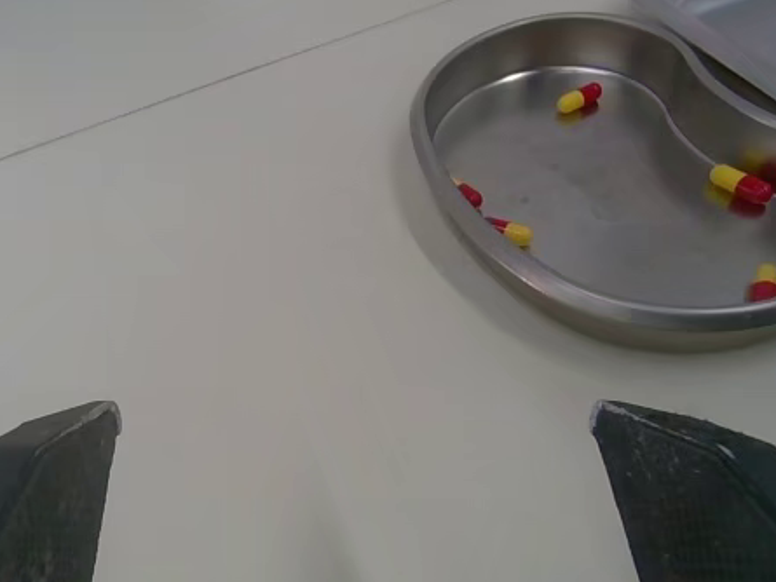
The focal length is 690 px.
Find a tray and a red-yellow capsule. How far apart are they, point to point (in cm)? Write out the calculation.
Tray: pixel (639, 258), depth ≈ 23.2 cm
Red-yellow capsule: pixel (752, 189), depth ≈ 23.4 cm
Offset across the image ≈ 4.7 cm
Depth offset = 23.4 − 23.2 = 0.2 cm
Total distance = √(offset across the image² + depth offset²) = √(4.7² + 0.2²) = 4.7 cm
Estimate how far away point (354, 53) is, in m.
0.35
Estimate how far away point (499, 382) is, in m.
0.21
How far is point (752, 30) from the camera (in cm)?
29.4
